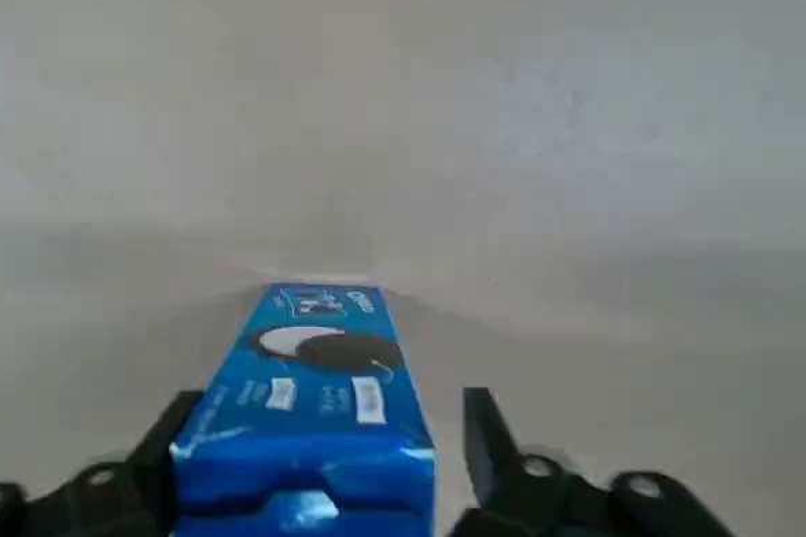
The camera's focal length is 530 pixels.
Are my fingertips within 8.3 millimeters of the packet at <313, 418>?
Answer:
nope
